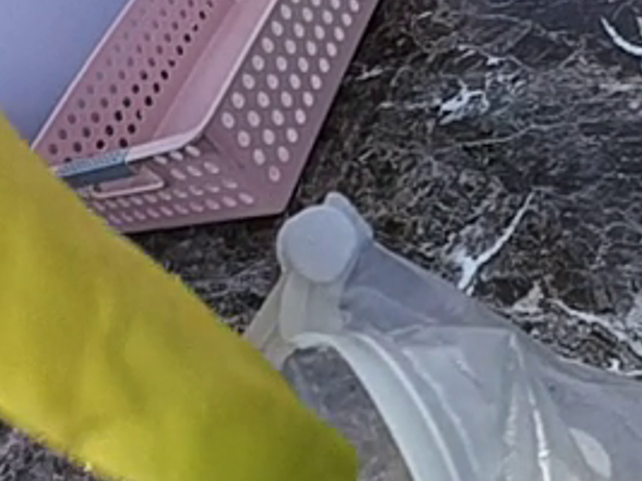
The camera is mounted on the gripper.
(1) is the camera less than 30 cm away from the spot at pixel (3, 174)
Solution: Yes
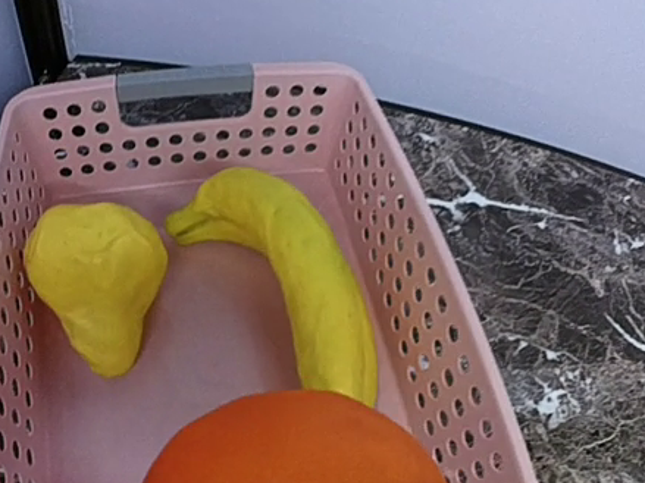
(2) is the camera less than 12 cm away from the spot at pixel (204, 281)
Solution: No
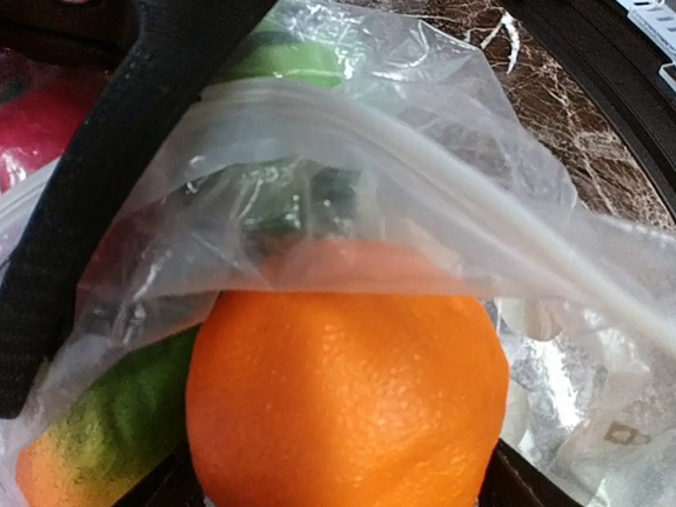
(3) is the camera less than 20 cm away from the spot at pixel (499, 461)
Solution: Yes
